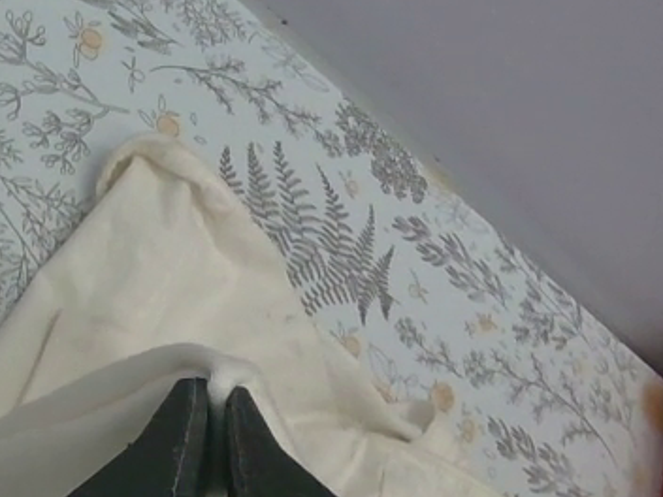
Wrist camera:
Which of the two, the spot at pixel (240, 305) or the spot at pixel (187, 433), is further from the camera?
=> The spot at pixel (240, 305).
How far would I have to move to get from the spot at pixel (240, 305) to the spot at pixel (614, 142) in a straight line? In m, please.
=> 0.272 metres.
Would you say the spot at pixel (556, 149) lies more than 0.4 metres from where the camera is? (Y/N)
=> Y.
